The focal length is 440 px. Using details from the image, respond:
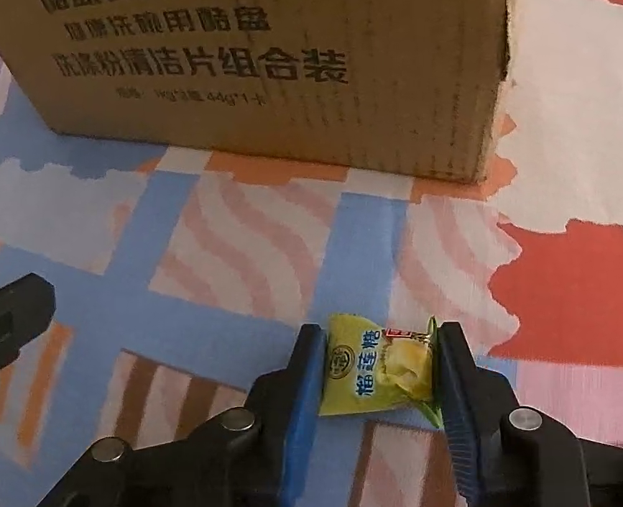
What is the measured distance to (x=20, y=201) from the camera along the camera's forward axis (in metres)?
0.198

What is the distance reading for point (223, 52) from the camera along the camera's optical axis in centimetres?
12.8

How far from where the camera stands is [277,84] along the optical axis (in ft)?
0.442

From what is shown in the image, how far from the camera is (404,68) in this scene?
0.113 metres

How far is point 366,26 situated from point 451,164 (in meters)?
0.060

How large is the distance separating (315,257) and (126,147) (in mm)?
116

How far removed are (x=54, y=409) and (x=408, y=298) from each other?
135 mm

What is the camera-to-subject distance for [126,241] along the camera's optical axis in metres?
0.170

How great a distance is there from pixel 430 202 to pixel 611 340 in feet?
0.259

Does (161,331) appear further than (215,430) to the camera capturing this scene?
Yes

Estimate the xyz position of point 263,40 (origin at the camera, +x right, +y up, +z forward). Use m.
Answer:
(-0.016, 0.062, 0.119)

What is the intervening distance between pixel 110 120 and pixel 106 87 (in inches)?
0.99

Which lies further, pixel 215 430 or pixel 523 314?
pixel 523 314

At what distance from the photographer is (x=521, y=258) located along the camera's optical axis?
135 mm

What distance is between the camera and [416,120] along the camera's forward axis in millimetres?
130

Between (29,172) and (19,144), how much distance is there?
0.124 ft

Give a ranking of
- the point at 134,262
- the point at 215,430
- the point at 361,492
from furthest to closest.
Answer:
the point at 134,262
the point at 361,492
the point at 215,430

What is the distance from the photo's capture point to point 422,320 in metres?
0.132

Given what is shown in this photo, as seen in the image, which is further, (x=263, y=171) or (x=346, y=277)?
(x=263, y=171)

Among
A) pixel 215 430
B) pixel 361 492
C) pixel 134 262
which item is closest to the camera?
pixel 215 430

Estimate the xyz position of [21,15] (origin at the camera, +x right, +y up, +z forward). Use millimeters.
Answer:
(-124, 91, 134)

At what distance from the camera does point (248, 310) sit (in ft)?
0.476

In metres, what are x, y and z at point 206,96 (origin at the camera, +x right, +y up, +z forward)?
(-0.039, 0.056, 0.151)
